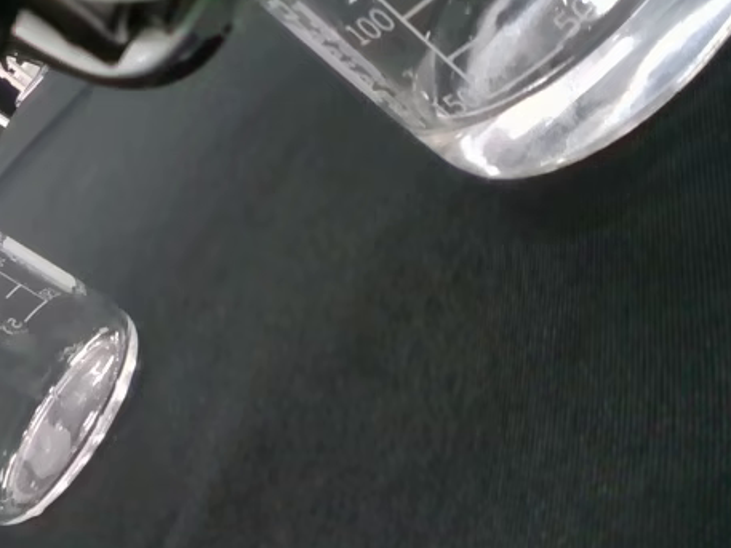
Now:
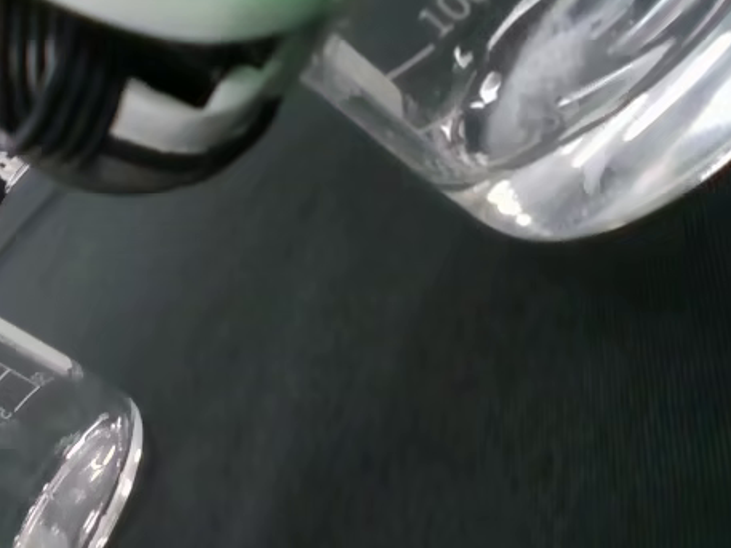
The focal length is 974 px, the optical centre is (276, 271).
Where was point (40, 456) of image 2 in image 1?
[47, 362]
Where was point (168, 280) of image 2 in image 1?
[165, 207]
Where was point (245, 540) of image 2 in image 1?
[218, 438]
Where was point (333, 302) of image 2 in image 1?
[304, 237]
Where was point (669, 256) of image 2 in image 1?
[563, 216]
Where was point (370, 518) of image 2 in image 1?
[317, 421]
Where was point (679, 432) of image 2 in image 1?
[548, 359]
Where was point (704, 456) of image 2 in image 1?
[562, 378]
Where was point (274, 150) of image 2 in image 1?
[265, 90]
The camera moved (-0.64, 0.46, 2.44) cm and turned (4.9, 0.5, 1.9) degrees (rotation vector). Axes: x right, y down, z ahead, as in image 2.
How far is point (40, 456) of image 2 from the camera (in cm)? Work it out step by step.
In image 1: (47, 362)
Lens distortion: small
Corrected for the turn = (47, 362) rotated by (-4.9, -0.5, -1.9) degrees = (40, 455)
Shift in y = 455 - 456 = -1 px, too small to triangulate
Estimated depth ~ 20.9 cm
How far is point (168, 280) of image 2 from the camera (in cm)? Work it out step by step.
In image 1: (165, 207)
Lens distortion: small
Corrected for the turn = (165, 207) rotated by (-4.9, -0.5, -1.9) degrees = (156, 294)
Shift in y = 294 - 280 = 14 px
Pixels from centre = 294 - 271 = 23 px
Depth = (focal length * move down - pixels from centre * move ahead) / shift = (974 * 0.46 - 23 * 2.44) / 14 = (448.04 - 56.12) / 14 = 391.92 / 14 = 28.0 cm
